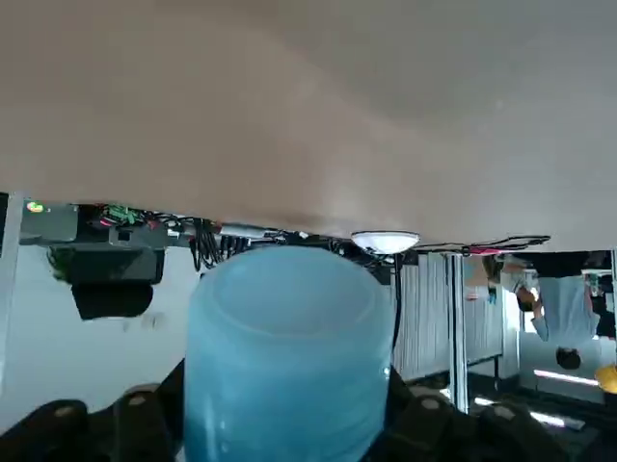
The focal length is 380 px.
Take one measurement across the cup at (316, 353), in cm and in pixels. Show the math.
Real span: about 5.5 cm
Endpoints: (186, 353), (390, 353)
Span in the image = 390 - 186 = 204 px
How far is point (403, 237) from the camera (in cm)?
73.1
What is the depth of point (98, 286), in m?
2.091
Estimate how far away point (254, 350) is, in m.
0.092
